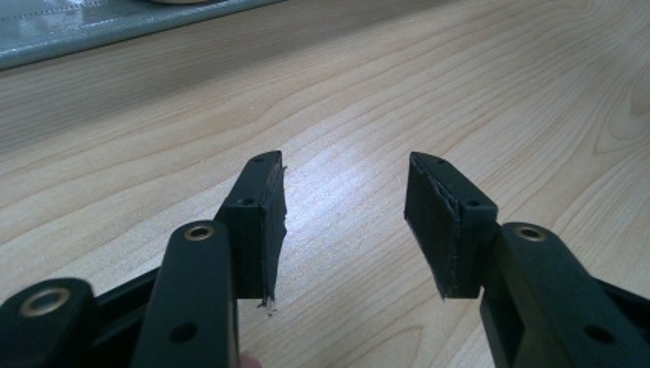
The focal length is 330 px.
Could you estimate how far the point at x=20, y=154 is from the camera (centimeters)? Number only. 13.4
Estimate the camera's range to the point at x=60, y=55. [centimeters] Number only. 16.1
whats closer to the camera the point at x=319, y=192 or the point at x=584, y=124 point at x=319, y=192
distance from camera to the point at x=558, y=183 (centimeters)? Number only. 19.6
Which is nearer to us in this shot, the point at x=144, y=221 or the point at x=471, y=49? point at x=144, y=221
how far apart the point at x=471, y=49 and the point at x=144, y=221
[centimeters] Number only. 24.0
